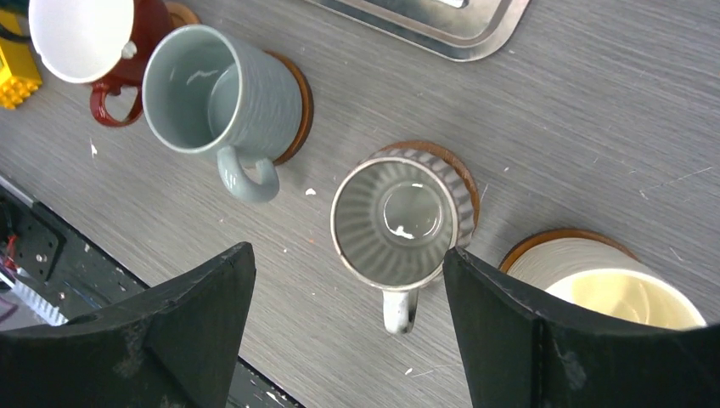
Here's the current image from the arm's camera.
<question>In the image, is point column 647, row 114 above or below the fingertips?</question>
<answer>above</answer>
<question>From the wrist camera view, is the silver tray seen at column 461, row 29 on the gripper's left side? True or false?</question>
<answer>false</answer>
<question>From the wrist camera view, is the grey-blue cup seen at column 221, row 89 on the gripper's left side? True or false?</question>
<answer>true</answer>
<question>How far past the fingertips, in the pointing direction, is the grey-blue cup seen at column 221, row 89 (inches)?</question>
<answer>8.8 inches</answer>
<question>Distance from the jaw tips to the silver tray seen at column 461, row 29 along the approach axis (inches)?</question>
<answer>8.5 inches</answer>
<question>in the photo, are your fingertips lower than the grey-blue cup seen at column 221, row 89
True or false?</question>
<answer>true</answer>
